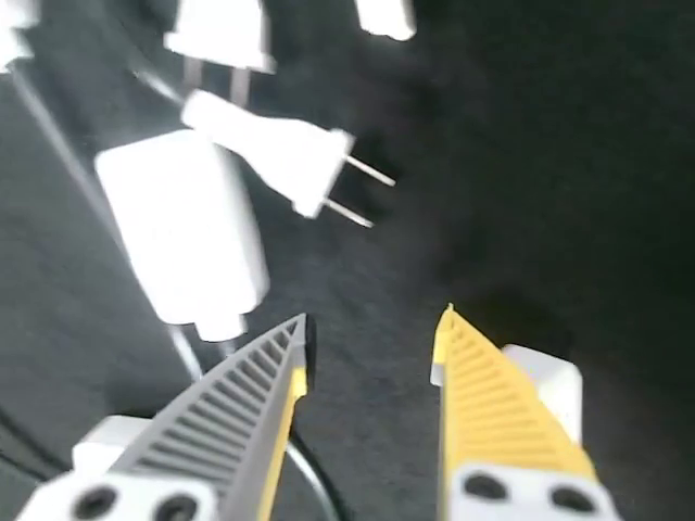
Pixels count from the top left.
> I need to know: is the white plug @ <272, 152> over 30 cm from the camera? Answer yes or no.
no
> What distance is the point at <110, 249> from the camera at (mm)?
around 160 mm
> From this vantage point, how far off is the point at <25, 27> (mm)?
around 146 mm
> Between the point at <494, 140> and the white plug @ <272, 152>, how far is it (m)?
around 0.06 m
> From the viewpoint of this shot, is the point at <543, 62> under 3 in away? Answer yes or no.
no
